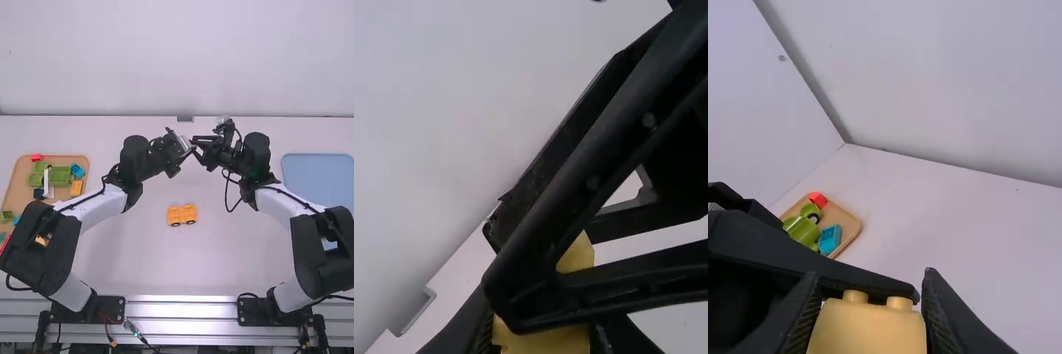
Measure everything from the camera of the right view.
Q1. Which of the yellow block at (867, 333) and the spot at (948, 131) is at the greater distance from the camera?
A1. the spot at (948, 131)

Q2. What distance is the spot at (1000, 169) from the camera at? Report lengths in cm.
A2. approx. 50.6 centimetres

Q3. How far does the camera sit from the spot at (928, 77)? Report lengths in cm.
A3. approx. 48.7 centimetres

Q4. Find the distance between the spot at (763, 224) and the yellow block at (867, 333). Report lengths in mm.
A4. approx. 59 millimetres

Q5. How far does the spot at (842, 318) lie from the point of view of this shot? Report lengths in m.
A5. approx. 0.081 metres

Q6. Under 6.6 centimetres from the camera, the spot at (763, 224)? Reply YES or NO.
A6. NO

